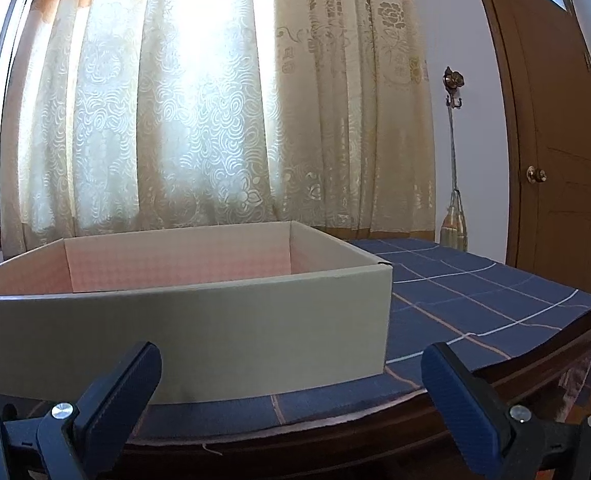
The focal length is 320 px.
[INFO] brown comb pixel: not visible
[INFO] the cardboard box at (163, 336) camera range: 165mm
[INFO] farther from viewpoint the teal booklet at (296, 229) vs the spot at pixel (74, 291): not in view
